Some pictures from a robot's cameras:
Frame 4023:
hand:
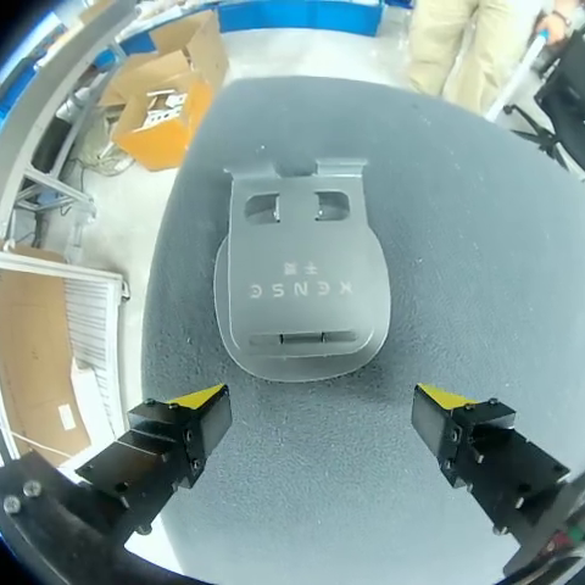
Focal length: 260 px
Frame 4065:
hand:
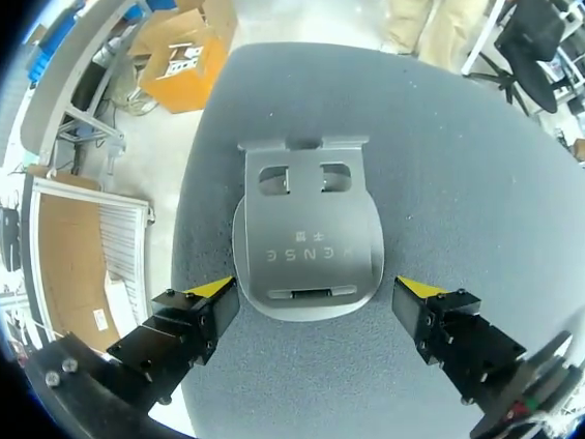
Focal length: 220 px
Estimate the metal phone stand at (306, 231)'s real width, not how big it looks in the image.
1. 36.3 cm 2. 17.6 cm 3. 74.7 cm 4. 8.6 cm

4.

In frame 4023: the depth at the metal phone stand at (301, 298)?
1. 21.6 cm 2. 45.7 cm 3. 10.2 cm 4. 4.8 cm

3.

